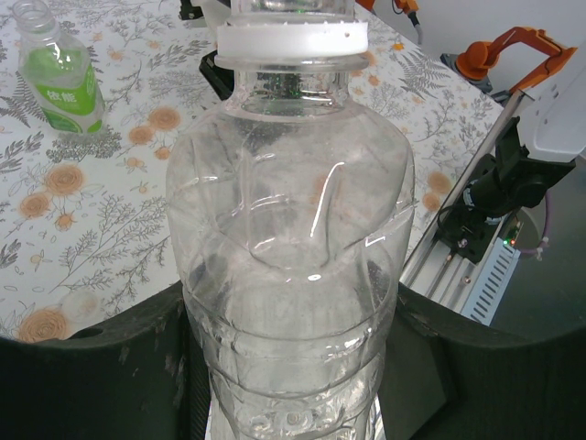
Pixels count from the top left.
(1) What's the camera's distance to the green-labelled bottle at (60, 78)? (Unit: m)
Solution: Around 0.354m.
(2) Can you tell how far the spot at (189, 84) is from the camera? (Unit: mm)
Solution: Around 519mm.
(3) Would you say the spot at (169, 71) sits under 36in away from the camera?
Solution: Yes
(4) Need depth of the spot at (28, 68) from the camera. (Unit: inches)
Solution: Around 13.6in.
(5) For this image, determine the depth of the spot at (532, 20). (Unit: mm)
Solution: 609mm, roughly.
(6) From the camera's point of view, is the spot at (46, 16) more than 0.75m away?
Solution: No
